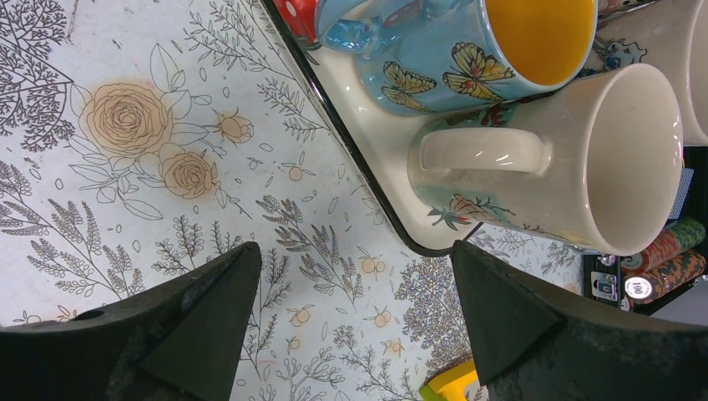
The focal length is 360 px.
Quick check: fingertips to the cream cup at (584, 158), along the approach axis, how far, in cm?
3.1 cm.
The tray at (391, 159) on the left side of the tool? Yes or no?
No.
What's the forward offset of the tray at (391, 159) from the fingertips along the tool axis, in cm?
11.7 cm.
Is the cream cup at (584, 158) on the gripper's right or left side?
Right.
